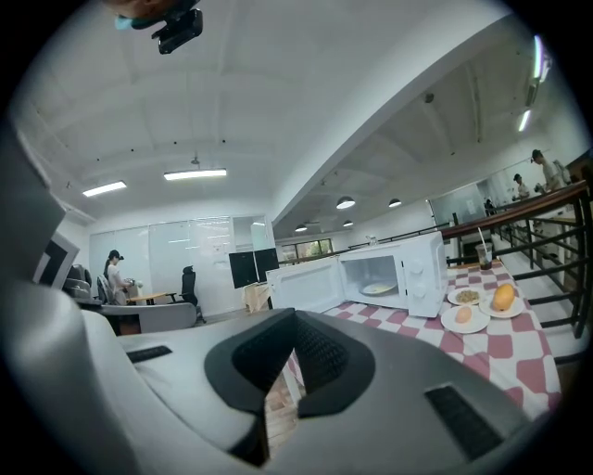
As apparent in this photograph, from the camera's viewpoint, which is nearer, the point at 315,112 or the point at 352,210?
the point at 315,112

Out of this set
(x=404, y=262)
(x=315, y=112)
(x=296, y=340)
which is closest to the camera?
(x=296, y=340)

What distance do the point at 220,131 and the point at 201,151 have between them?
2.204 ft

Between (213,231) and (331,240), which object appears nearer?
(213,231)

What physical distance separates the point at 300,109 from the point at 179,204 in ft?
11.144

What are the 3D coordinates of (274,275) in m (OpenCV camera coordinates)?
(-0.080, 0.149, 0.546)

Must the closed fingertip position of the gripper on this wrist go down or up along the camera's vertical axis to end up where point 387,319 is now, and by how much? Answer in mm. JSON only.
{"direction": "down", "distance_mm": 226}

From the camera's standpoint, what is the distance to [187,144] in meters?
2.061

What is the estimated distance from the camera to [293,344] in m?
0.095

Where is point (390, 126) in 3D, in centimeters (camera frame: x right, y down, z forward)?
(188.9, -219.7, 196.8)

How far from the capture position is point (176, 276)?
2.574m

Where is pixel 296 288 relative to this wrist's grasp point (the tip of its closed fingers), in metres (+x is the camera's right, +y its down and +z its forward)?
(0.017, 0.162, 0.461)

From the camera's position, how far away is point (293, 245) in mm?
5318

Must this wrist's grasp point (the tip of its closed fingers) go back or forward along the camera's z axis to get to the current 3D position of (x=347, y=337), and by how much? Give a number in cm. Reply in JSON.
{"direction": "back", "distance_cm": 4.5}

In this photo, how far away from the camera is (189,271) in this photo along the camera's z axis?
2.495 metres

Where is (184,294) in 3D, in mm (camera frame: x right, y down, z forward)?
(-2149, 1104, 2197)

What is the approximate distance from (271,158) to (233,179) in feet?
3.871

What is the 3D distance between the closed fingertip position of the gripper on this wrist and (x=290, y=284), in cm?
47.3

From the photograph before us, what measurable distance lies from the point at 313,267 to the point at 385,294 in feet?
1.097

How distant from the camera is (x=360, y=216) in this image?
5077mm

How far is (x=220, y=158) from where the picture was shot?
2.689 metres

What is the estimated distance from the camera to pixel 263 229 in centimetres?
379.2

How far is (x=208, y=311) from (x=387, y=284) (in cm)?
361.5

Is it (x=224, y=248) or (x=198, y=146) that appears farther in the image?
(x=224, y=248)

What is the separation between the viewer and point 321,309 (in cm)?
58.9

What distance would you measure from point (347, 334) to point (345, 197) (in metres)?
3.660

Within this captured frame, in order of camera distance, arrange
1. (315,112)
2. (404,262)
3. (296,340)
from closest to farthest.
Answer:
1. (296,340)
2. (404,262)
3. (315,112)
